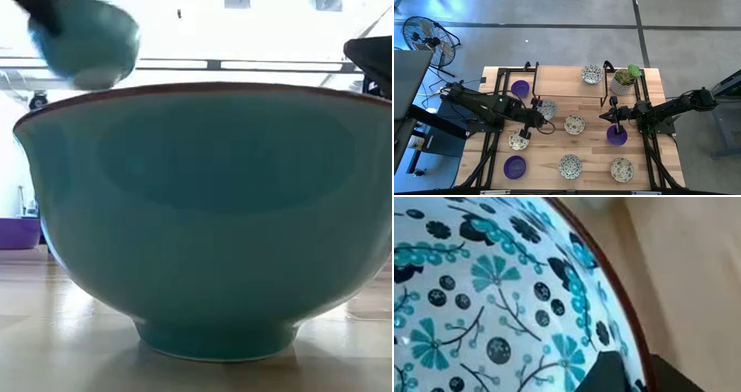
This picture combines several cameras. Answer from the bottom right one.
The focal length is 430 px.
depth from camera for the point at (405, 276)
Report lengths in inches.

6.5 inches.

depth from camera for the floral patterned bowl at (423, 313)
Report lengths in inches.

6.6 inches.

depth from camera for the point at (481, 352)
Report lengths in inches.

6.4 inches.

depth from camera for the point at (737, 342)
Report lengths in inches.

11.6 inches.

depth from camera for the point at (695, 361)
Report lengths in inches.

12.0 inches.

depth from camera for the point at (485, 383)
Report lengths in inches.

6.4 inches.

